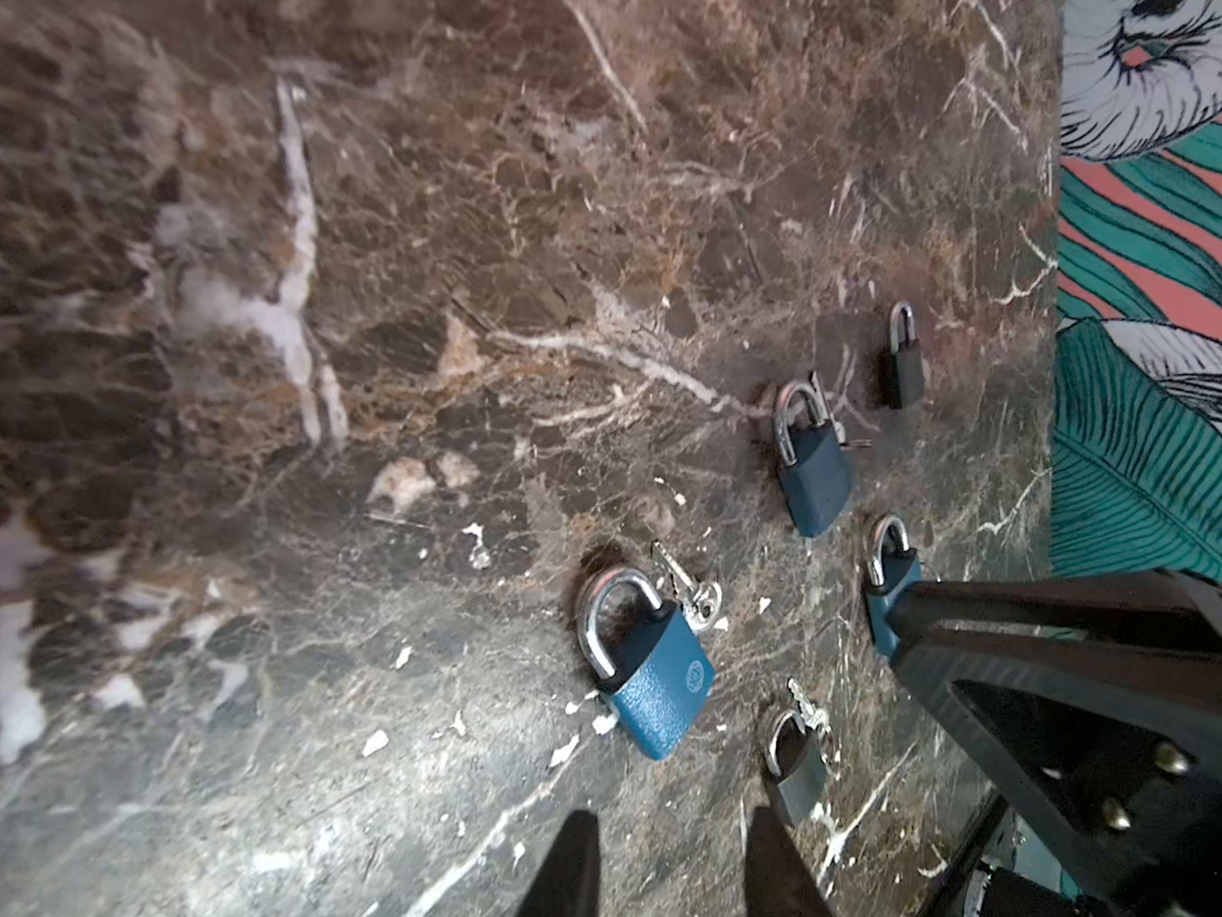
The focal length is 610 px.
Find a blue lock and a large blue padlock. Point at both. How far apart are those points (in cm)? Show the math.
Blue lock: pixel (890, 566), depth ≈ 33.3 cm
Large blue padlock: pixel (655, 672), depth ≈ 19.8 cm
Gap across the image ≈ 12.8 cm
Depth gap = 33.3 - 19.8 = 13.5 cm
Total distance = √(gap across the image² + depth gap²) = √(12.8² + 13.5²) = 18.6 cm
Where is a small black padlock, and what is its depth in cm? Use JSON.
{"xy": [794, 743], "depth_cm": 27.6}
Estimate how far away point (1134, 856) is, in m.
0.157
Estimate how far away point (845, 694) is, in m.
0.320
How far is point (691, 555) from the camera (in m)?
0.228
